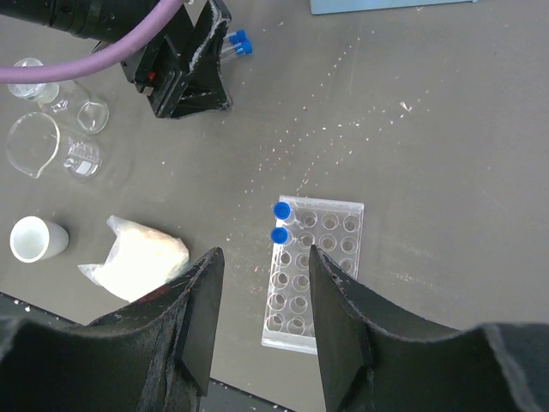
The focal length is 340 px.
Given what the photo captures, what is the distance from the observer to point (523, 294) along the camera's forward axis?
29.4 centimetres

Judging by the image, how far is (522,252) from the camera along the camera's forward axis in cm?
29.9

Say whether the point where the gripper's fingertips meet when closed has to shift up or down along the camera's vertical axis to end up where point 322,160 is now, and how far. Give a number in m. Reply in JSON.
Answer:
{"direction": "up", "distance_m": 0.068}

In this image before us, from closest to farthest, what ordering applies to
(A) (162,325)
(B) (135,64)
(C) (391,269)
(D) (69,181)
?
(A) (162,325)
(B) (135,64)
(C) (391,269)
(D) (69,181)

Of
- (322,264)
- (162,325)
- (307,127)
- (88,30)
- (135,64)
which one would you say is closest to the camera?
(162,325)

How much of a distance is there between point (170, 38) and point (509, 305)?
35.8 centimetres

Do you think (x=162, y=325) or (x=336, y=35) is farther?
(x=336, y=35)

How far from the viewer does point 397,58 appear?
0.339 m

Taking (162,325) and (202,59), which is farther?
(202,59)

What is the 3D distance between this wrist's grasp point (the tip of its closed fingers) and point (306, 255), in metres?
0.184

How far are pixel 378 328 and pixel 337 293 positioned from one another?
0.027 m

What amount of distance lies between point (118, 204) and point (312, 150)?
0.218m

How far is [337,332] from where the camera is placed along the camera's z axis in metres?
0.087

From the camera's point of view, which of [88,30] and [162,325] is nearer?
[162,325]

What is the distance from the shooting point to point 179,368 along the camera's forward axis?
76 millimetres

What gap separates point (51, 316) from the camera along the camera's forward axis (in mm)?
363

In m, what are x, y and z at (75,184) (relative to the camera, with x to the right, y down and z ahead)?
(-0.227, -0.027, 0.379)

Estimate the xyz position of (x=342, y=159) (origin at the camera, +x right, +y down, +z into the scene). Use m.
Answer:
(0.068, -0.049, 0.335)

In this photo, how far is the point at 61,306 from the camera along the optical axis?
36.3cm

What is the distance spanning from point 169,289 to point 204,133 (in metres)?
0.290

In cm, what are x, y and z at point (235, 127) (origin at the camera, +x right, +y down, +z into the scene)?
(-4.1, -8.6, 35.7)

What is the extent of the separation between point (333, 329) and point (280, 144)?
273 mm

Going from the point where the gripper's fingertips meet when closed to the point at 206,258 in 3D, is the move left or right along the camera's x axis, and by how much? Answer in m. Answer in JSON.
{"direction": "left", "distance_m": 0.021}

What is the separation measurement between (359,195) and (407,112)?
0.095 meters

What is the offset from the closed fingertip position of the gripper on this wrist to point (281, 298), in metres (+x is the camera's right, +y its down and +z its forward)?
(0.011, 0.067, 0.178)

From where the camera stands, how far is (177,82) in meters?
0.250

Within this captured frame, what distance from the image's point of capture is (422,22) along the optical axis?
0.340 metres
